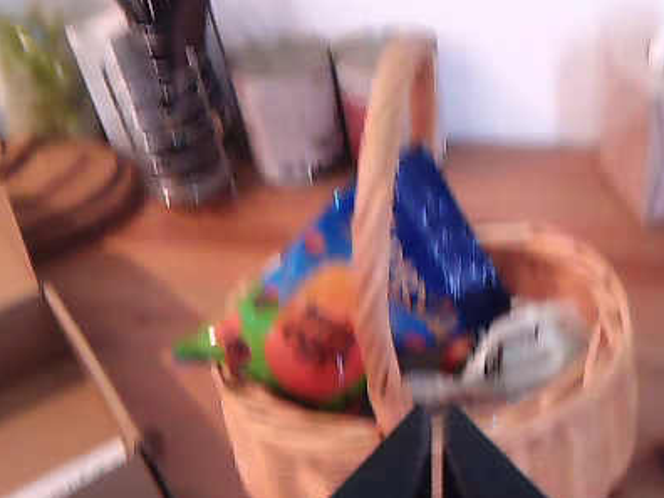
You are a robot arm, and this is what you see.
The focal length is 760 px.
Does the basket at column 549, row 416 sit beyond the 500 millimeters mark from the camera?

No

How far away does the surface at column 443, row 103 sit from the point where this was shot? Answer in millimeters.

That's 771 millimeters.

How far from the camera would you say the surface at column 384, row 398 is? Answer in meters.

The depth is 0.283 meters.

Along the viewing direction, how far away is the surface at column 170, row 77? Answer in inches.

Somewhere near 28.6 inches.

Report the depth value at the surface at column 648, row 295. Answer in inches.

It's roughly 21.2 inches from the lens.

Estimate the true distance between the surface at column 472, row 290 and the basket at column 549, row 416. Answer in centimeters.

Around 9.7 centimeters, point to point.

